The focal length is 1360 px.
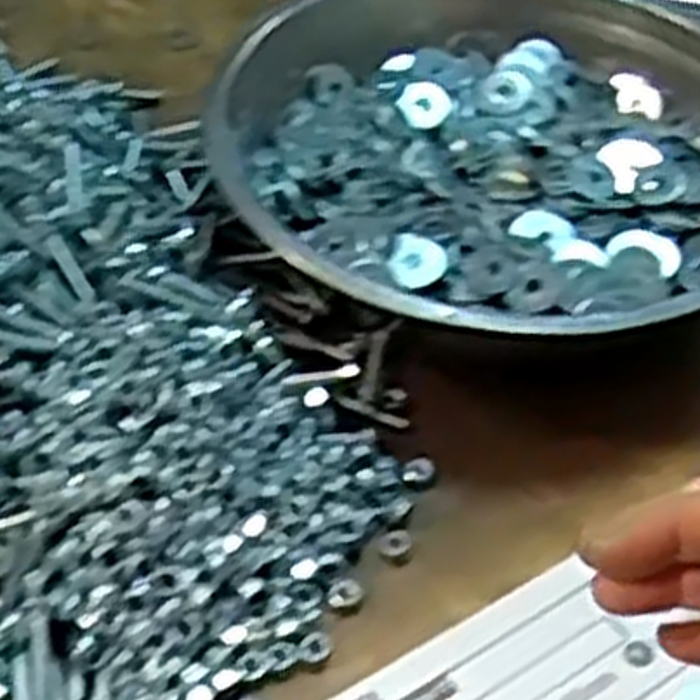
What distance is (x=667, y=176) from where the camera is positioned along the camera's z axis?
58.2cm

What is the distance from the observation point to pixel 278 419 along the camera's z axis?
48.7 cm

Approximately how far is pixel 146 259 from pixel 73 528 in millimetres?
113

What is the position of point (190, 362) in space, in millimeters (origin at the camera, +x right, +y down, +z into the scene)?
(-57, 4, 489)

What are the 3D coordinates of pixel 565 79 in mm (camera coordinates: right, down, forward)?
(105, -133, 655)

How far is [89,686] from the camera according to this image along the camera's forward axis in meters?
0.432

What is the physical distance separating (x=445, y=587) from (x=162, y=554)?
9.8cm

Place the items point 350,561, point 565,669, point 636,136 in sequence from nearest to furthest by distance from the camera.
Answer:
point 565,669, point 350,561, point 636,136

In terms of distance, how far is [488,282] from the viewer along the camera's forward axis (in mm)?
550

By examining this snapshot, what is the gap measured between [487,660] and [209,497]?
0.354ft

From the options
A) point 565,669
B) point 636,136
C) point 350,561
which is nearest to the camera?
point 565,669

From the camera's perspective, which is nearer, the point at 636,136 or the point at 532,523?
the point at 532,523

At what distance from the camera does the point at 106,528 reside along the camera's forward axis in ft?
1.448

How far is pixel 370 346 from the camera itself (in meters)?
0.548

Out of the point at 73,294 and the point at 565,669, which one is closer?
the point at 565,669

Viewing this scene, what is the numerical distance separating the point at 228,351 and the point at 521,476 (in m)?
0.119

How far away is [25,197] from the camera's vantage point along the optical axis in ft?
1.697

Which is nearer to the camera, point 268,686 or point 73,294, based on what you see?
point 268,686

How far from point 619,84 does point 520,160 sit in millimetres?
94

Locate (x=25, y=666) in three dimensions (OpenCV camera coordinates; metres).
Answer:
(-0.100, 0.097, 0.430)

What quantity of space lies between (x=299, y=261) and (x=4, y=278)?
4.07 inches

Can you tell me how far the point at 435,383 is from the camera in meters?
0.539

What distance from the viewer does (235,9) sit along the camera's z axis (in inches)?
28.91
